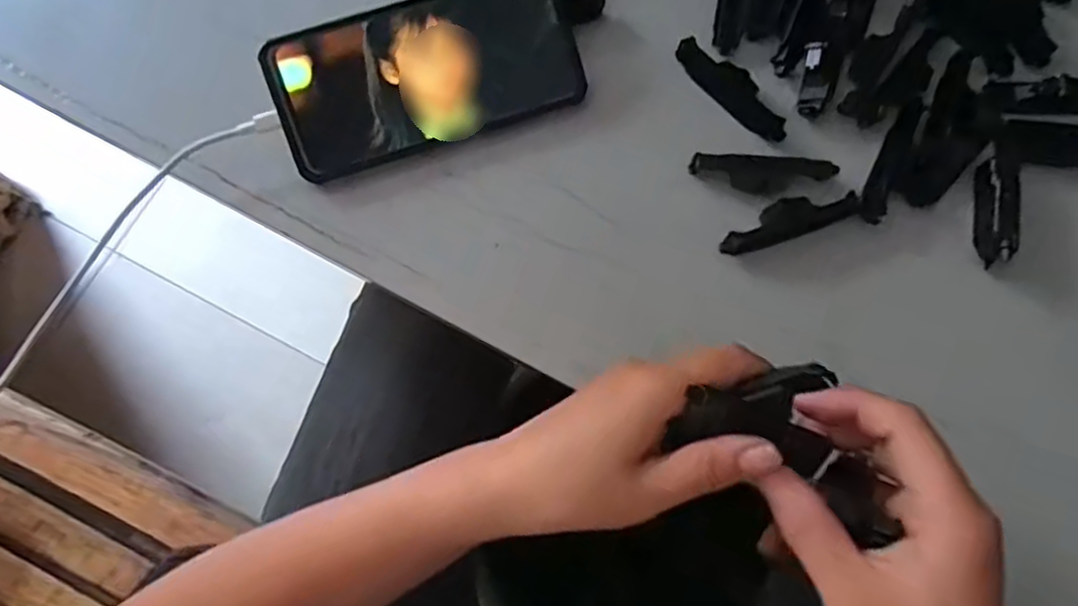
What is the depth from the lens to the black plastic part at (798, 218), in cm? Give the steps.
Opposite edges: (719, 245), (859, 198)
Actual size parallel to the image plane ≈ 8.1 cm
Size in the image = √((859 - 719)² + (245 - 198)²) = 148 px
Focal length ≈ 670 px
Depth = focal length · actual size / size in the image = 670 · 8.1 / 148 = 36.7 cm
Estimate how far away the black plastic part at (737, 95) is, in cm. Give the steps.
Opposite edges: (680, 41), (785, 137)
Actual size parallel to the image plane ≈ 8.2 cm
Size in the image = √((785 - 680)² + (137 - 41)²) = 142 px
Depth = focal length · actual size / size in the image = 670 · 8.2 / 142 = 38.7 cm
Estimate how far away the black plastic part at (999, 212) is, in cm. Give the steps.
Opposite edges: (993, 155), (993, 265)
Actual size parallel to the image plane ≈ 6.0 cm
Size in the image = 265 - 155 = 110 px
Depth = focal length · actual size / size in the image = 670 · 6.0 / 110 = 36.5 cm
